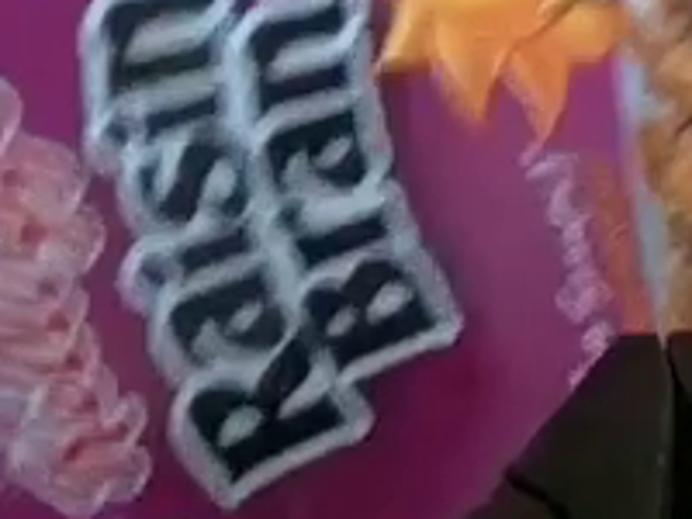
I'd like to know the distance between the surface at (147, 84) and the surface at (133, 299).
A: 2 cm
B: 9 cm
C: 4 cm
A
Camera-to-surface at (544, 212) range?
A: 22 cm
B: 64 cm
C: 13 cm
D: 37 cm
C
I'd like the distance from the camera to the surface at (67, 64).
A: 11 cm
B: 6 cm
A
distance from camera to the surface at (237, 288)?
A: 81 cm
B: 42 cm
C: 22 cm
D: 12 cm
D
